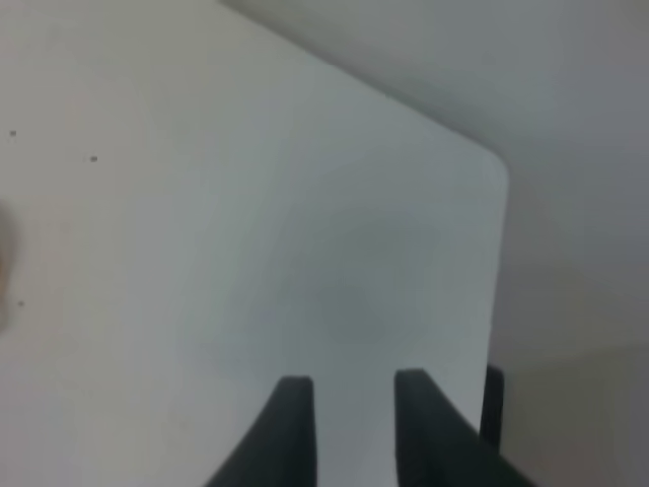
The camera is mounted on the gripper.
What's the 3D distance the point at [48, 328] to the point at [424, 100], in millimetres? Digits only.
424

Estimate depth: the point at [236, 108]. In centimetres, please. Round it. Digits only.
56

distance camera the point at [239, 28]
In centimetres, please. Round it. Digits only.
59

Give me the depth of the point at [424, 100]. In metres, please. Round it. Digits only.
0.66

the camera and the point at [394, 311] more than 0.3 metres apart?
Yes.

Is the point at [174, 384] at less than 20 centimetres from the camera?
No.

